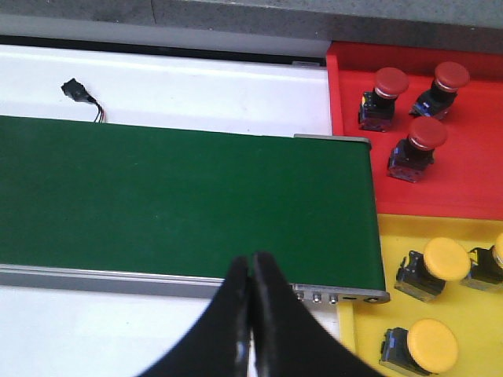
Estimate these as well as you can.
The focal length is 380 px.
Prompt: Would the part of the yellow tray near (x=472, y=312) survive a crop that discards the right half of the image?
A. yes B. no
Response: B.

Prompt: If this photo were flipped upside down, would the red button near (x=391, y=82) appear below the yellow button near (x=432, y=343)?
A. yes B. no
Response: A.

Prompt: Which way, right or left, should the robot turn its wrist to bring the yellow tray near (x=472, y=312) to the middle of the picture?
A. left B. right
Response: B.

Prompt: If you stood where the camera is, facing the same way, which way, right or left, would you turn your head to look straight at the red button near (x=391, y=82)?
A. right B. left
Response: A.

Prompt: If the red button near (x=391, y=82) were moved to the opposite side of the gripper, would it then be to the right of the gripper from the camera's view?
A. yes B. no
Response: B.

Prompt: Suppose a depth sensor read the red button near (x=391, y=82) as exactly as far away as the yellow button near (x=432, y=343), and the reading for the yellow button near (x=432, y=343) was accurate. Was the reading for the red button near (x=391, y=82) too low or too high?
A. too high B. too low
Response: B.

